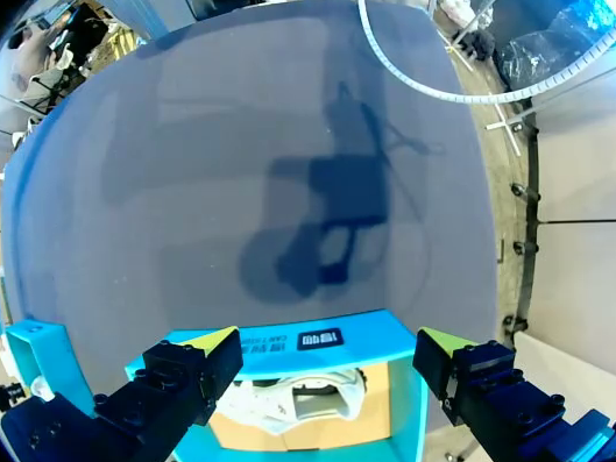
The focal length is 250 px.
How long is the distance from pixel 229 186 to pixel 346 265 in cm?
21.2

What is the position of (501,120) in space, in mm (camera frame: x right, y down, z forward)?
(1249, -754, 1129)

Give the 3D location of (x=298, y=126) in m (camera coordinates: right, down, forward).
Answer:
(-0.017, -0.163, 0.360)

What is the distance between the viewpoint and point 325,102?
0.36m

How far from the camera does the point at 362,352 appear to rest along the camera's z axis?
235 mm

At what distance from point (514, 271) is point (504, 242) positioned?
8.46 inches

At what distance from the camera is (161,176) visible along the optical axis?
0.36 metres

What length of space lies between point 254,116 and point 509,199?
5.021 ft

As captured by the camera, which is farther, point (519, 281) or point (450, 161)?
point (519, 281)

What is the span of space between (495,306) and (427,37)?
0.58 metres

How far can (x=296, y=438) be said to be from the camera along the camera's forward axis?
1.141ft

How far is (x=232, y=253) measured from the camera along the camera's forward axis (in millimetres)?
358

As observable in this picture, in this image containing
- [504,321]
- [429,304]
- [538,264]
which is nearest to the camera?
[429,304]

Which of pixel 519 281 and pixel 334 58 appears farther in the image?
pixel 519 281

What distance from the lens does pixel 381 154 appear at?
1.176 ft

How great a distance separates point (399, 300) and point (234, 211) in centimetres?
28.9

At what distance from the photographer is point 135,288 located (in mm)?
358

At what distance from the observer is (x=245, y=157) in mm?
360

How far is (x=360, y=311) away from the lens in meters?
0.36

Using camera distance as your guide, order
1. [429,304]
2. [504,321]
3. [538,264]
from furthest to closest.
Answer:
[504,321], [538,264], [429,304]

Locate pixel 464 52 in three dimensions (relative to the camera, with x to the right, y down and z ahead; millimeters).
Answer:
(1054, -1283, 1129)

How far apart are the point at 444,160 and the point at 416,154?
54mm

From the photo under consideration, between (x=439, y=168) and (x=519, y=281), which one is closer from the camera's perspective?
(x=439, y=168)
